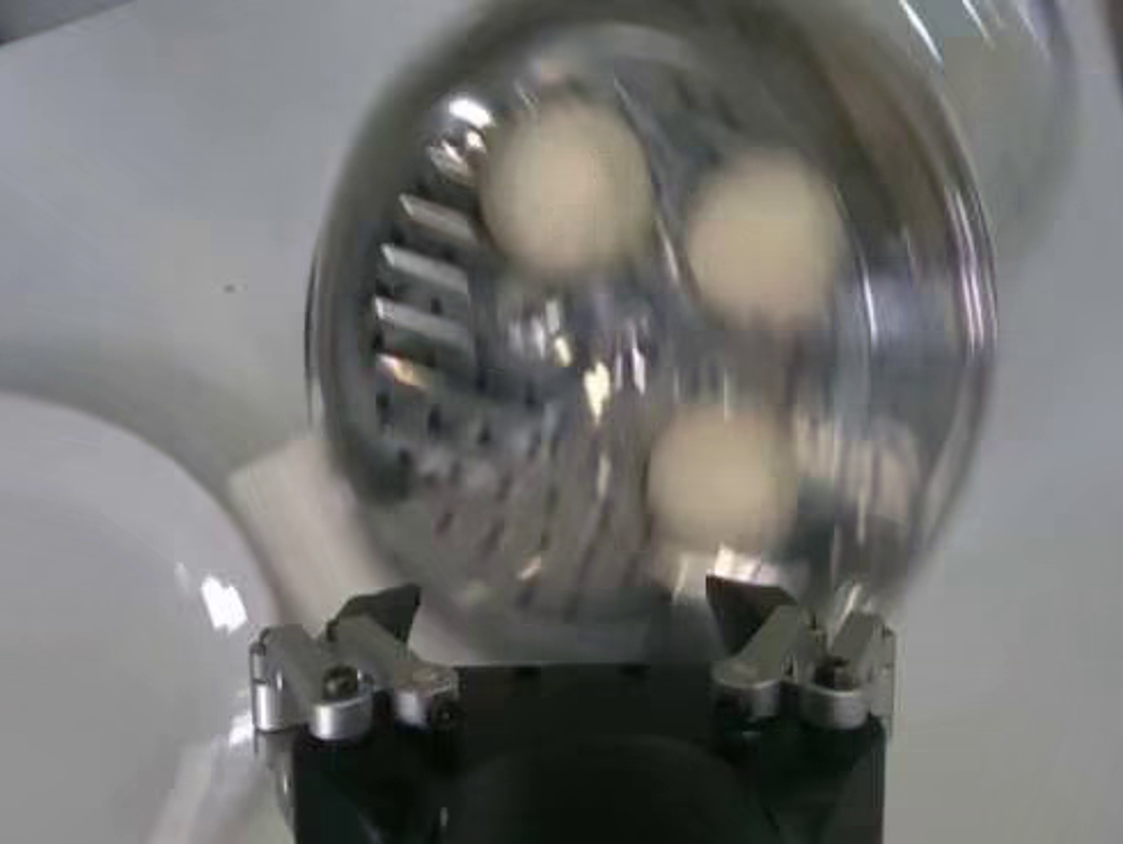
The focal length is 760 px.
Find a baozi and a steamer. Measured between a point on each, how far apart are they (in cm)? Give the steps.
Baozi: at (569, 180), depth ≈ 31.5 cm
Steamer: at (406, 299), depth ≈ 33.2 cm
Difference in the image plane ≈ 8.5 cm
Depth difference = 33.2 − 31.5 = 1.7 cm
Distance = √(difference in the image plane² + depth difference²) = √(8.5² + 1.7²) = 8.7 cm
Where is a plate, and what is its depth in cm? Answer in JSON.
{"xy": [17, 574], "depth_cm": 42.2}
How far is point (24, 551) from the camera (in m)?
0.421
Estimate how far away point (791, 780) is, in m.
0.139
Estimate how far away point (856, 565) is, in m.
0.353
